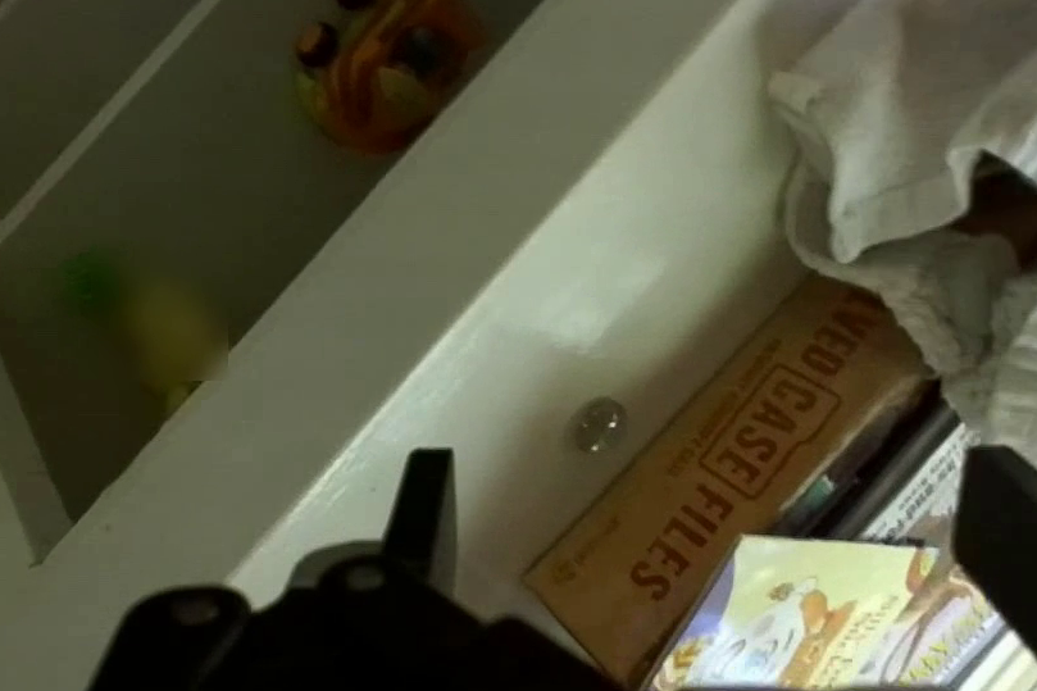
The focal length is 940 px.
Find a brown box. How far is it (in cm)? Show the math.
Location: (828, 366)
Edges: (673, 419), (775, 518)
Size in pixels = √((775 − 673)² + (518 − 419)²) = 142 px
Real size ≈ 5.1 cm
Distance from the camera = focal length × real size / size in pixels = 940 × 5.1 / 142 = 33.8 cm
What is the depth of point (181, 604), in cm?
10.6
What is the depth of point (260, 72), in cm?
59.0
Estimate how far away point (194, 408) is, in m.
0.29
